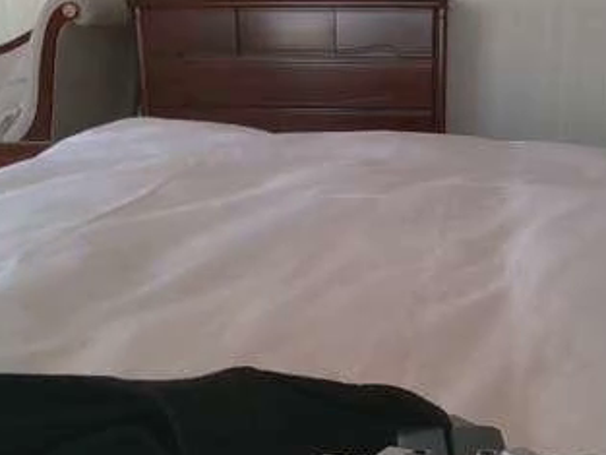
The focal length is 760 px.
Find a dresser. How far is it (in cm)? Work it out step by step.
Pixel: (272, 60)
Opposite edges: (140, 60), (444, 60)
Size in the image = 444 - 140 = 304 px
Physical size ≈ 108.8 cm
Depth = focal length × physical size / size in the image = 760 × 108.8 / 304 = 272.0 cm
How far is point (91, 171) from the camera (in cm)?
91.2
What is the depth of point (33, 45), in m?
2.52
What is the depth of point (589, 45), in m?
3.05
